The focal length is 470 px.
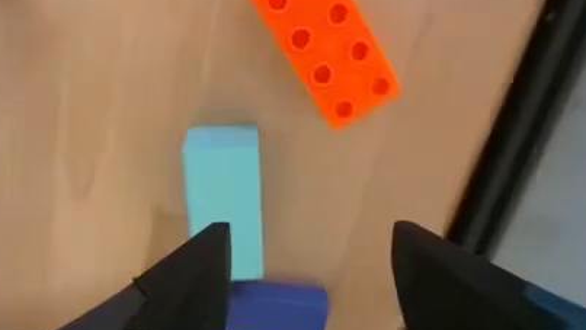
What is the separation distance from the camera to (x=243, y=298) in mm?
237

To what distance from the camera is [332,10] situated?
17.5 centimetres

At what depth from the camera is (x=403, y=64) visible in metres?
0.213

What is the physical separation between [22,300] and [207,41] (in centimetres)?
15.7

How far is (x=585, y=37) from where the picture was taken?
216 millimetres

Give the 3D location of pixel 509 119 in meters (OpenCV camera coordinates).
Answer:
(0.103, -0.021, 0.230)

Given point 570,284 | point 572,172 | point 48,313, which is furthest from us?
point 570,284

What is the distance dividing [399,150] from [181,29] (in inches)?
4.51

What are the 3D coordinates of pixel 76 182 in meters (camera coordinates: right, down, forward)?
(-0.099, 0.008, 0.207)

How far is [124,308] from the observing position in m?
0.064

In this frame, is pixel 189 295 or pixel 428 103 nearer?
pixel 189 295

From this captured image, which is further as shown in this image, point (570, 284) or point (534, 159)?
point (570, 284)

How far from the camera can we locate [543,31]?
8.54 inches

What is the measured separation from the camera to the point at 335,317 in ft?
0.854

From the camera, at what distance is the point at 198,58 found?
0.197 m

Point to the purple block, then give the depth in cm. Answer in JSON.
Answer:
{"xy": [278, 311], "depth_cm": 24.4}

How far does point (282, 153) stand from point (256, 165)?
3.2 cm

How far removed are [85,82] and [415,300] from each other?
0.164 metres
